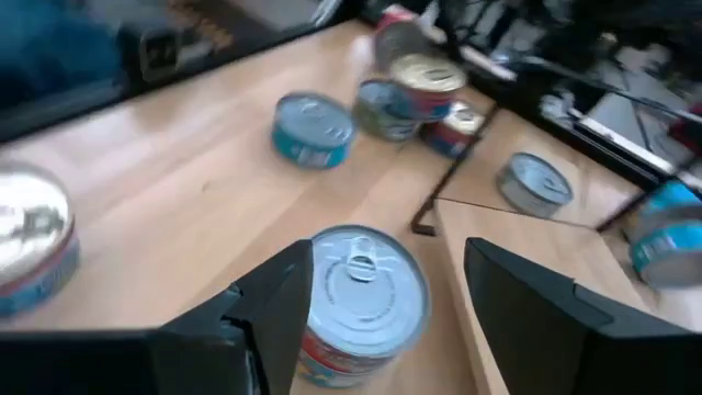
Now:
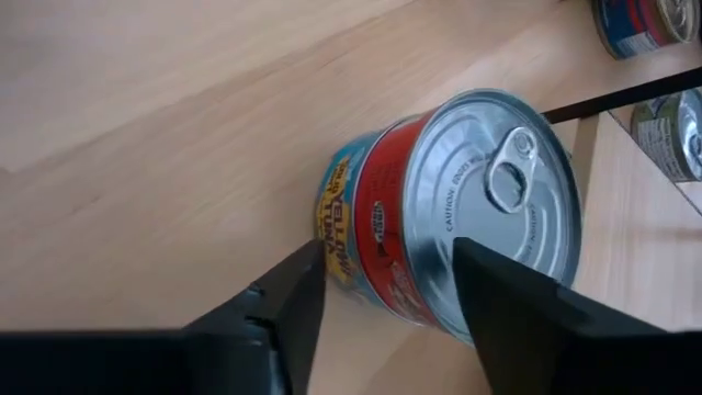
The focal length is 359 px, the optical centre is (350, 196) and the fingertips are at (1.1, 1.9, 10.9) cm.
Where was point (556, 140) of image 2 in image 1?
[385, 235]
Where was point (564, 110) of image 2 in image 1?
[422, 209]
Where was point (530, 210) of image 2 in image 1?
[384, 274]
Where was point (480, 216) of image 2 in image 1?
[351, 290]
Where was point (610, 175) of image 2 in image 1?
[464, 230]
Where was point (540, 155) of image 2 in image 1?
[378, 245]
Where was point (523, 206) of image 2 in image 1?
[378, 274]
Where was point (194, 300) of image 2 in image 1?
out of view
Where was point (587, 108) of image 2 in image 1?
[429, 202]
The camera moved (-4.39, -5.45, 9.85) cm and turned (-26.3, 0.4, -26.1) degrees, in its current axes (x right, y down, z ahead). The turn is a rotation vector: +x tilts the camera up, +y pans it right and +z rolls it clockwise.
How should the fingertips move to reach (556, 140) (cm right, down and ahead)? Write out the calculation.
In image 1: (385, 235)
Lens distortion: small
With the camera's turn undone = (385, 235) rotated by (26.3, -0.4, 26.1) degrees = (401, 83)
Parallax in x = 401 − 556 = -155 px
Pixels from centre = 401 − 350 = 51 px
Depth = (focal length × move right − pixels from centre × move ahead) / parallax = (359 × (-4.39) − 51 × 9.85) / (-155) = (-1576.01 − 502.35) / (-155) = -2078.36 / (-155) = 13.4 cm
Right of the camera = (x − centre x) × depth / focal length = (556 − 350) × 13.4 / 359 = 7.7 cm
Down from the camera = (y − centre y) × depth / focal length = (140 − 196) × 13.4 / 359 = -2.1 cm
From the fingertips = (right, down, depth) − fingertips = (7.7, -2.1, 13.4) − (1.1, 1.9, 10.9) = (6.6, -4.0, 2.5) cm
Is that point where the fingertips would close? no
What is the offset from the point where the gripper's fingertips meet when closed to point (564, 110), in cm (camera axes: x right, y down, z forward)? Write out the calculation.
In image 1: (422, 209)
Lens distortion: small
With the camera's turn undone = (422, 209) rotated by (26.3, -0.4, 26.1) degrees = (450, 75)
Parallax in x = 450 − 564 = -114 px
Pixels from centre = 450 − 350 = 100 px
Depth = (focal length × move right − pixels from centre × move ahead) / parallax = (359 × (-4.39) − 100 × 9.85) / (-114) = (-1576.01 − 985) / (-114) = -2561.01 / (-114) = 22.5 cm
Right of the camera ≈ 13.6 cm
Down from the camera ≈ -5.5 cm
From the fingertips = (right, down, depth) − fingertips = (13.6, -5.5, 22.5) − (1.1, 1.9, 10.9) = (12.5, -7.4, 11.6) cm
Is that point where the fingertips would close? no
